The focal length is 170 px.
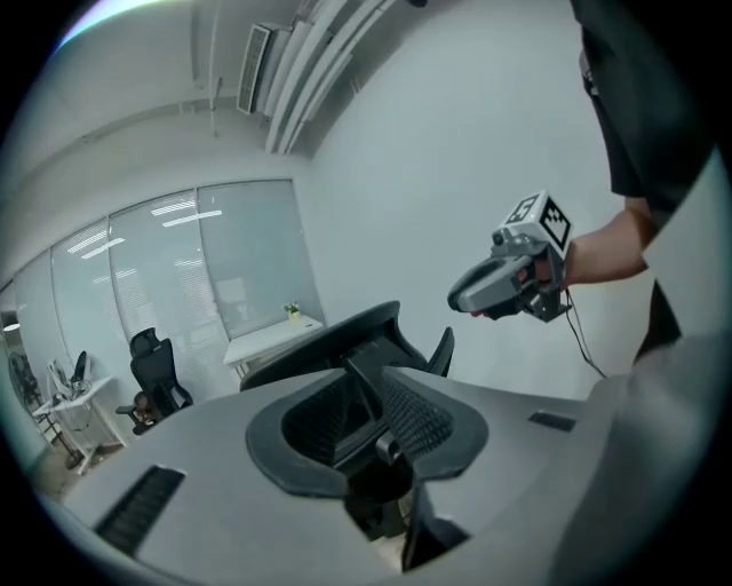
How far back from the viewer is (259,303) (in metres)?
1.702

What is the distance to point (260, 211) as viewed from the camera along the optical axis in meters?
1.661

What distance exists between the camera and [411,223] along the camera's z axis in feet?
3.702

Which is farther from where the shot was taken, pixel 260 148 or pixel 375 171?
pixel 260 148

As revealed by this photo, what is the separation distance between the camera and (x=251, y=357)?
1.158 metres

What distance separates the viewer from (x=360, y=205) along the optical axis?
1.452 meters

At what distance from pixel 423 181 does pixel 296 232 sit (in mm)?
1535

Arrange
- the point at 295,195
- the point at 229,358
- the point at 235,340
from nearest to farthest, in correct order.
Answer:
the point at 229,358, the point at 235,340, the point at 295,195

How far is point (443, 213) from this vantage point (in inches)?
36.65

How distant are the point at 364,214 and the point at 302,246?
922 mm

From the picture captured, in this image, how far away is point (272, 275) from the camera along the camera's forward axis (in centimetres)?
178.6

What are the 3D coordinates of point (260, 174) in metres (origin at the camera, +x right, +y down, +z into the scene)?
(-1.238, -1.364, 1.606)

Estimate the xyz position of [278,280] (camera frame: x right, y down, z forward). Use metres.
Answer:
(-0.987, -0.112, 1.822)

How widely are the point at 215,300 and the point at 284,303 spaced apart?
0.738 m

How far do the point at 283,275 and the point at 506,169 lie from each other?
2090 millimetres

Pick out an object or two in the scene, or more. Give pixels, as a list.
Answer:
- office chair [342, 332]

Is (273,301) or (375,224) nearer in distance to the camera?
(375,224)

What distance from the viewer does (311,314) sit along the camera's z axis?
206.2 centimetres
